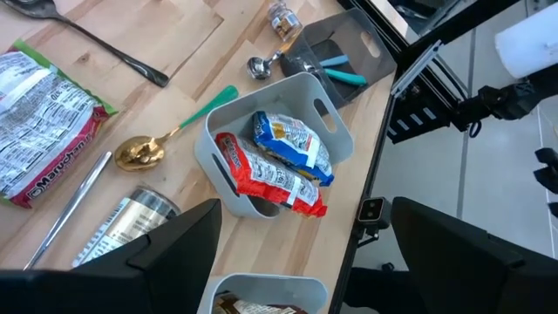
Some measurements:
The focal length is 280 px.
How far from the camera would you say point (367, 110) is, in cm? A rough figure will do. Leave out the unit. 58
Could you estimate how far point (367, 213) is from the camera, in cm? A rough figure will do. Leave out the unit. 46
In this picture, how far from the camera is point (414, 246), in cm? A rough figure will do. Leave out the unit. 9
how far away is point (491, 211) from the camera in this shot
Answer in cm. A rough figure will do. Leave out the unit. 248
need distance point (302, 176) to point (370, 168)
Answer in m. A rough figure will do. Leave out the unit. 0.24
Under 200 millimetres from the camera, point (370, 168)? No
